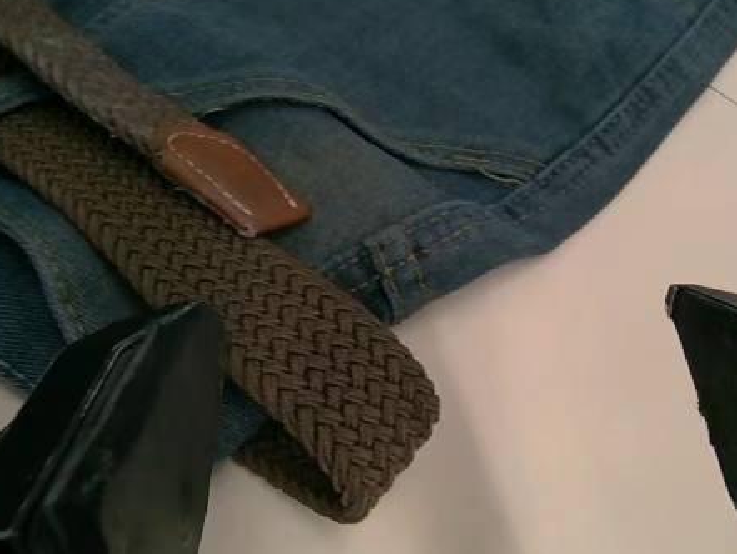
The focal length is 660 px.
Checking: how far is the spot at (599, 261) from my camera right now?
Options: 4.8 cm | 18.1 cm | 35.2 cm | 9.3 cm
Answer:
18.1 cm
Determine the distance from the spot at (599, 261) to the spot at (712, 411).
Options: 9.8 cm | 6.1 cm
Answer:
9.8 cm
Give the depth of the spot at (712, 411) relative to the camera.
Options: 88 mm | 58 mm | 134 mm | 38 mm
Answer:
88 mm
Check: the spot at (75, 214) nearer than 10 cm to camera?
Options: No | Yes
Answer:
No
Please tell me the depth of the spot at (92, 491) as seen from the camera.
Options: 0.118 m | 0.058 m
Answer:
0.058 m
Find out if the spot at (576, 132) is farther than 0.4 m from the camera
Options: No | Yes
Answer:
No
